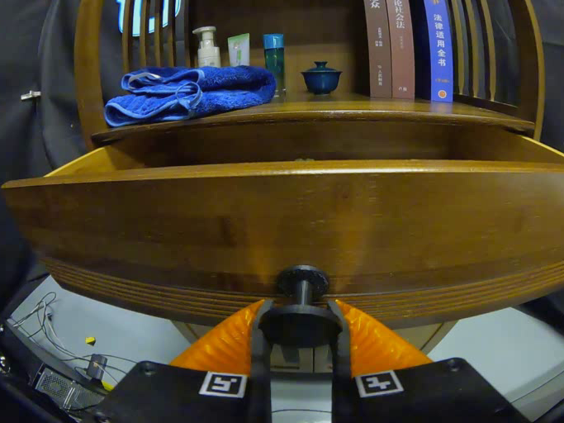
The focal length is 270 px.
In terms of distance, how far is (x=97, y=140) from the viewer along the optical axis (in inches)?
10.48

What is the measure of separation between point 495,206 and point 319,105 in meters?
0.22

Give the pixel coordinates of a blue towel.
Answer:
(190, 94)

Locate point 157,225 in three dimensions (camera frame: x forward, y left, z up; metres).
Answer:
(0.139, 0.069, -0.010)

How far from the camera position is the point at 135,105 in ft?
0.85

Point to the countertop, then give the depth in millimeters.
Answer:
(346, 109), 228 millimeters

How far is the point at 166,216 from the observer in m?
0.14

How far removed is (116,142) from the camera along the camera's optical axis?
282 mm

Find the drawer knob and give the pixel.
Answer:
(300,313)

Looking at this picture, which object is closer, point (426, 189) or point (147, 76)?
point (426, 189)

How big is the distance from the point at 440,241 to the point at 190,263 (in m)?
0.14

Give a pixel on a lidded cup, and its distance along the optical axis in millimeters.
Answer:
(321, 78), 398 millimeters

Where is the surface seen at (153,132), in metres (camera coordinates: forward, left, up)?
(0.252, 0.138, 0.093)

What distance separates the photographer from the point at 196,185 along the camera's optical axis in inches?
4.87

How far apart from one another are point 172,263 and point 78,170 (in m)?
0.19

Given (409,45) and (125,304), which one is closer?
(125,304)

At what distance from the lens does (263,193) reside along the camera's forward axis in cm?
12.2

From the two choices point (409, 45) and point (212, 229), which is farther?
point (409, 45)

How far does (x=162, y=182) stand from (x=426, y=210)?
5.12 inches

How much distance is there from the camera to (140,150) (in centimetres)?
32.5

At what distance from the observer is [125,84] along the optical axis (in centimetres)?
28.2
